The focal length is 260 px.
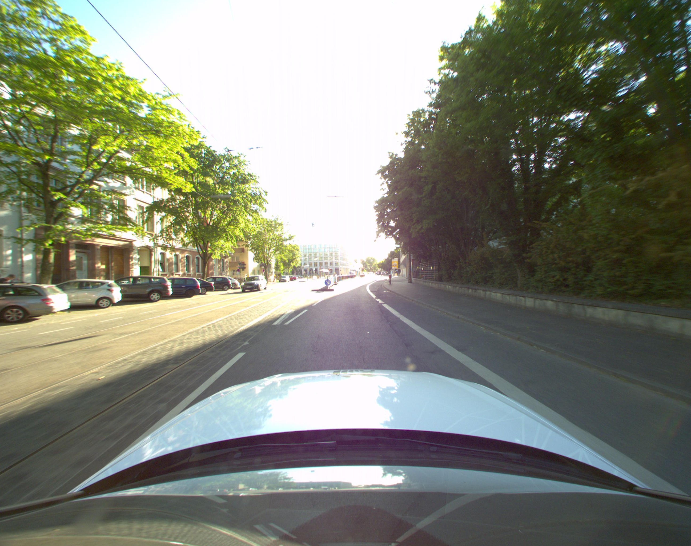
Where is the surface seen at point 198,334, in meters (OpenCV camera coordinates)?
(-3.92, 1.62, 6.68)

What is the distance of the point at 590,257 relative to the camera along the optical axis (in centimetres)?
736

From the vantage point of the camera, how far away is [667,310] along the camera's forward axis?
5236mm

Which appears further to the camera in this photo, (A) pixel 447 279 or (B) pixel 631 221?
(A) pixel 447 279

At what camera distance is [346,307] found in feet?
38.5

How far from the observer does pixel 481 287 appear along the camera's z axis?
43.7ft

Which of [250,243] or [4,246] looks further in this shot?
[250,243]

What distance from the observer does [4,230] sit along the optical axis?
1389 cm

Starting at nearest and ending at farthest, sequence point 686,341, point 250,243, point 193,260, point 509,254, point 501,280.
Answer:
1. point 686,341
2. point 509,254
3. point 501,280
4. point 193,260
5. point 250,243

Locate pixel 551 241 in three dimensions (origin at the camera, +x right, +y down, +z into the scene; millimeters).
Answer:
(7167, -1068, 9202)

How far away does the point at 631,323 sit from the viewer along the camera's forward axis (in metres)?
5.94

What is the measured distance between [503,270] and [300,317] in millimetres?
10088

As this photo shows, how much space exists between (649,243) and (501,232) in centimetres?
501

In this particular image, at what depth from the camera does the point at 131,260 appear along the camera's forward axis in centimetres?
2243

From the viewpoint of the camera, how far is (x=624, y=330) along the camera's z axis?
18.9ft

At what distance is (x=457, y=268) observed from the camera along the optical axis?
19.4m

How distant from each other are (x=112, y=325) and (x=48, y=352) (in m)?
3.52

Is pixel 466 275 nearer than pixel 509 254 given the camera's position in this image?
No

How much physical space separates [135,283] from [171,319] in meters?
10.1

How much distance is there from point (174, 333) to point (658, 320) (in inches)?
445

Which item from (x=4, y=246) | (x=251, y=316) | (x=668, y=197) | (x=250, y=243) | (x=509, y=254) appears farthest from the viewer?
(x=250, y=243)

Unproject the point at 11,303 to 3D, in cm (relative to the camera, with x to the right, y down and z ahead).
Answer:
(-1270, 119, 968)

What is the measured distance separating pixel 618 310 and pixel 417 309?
5.93 m
